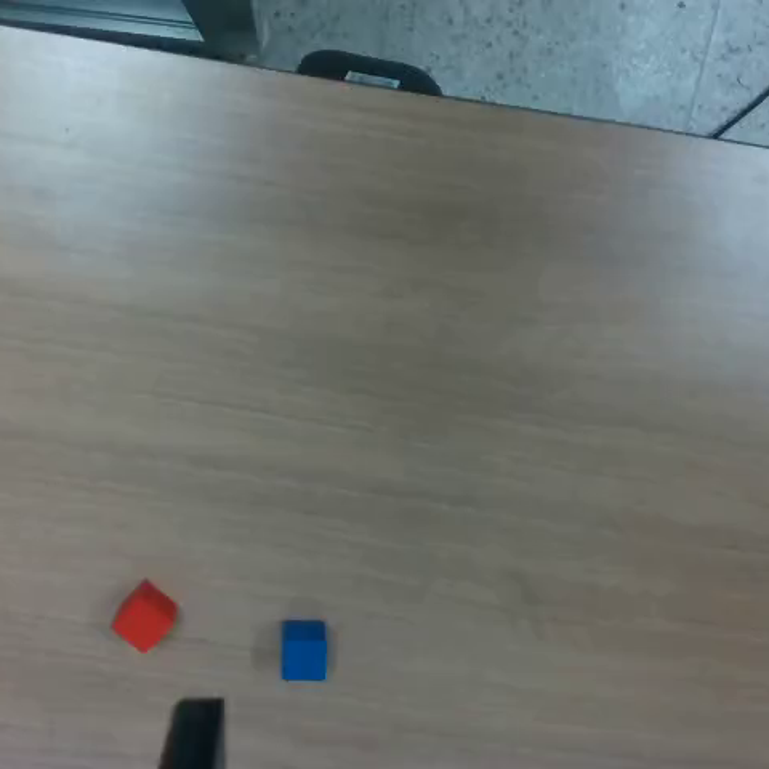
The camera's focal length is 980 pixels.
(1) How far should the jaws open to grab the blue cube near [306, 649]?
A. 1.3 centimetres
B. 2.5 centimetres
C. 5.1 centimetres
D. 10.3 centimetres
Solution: B.
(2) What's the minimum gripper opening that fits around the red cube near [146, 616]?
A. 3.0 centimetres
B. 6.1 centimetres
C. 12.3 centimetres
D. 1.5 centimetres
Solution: A.
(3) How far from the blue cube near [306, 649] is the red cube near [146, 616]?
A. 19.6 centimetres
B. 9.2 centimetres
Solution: B.
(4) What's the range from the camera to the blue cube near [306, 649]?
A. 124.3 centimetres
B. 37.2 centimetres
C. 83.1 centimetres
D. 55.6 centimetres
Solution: D.
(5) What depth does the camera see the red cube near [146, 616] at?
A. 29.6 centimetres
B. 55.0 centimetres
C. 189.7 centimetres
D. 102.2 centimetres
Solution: B.
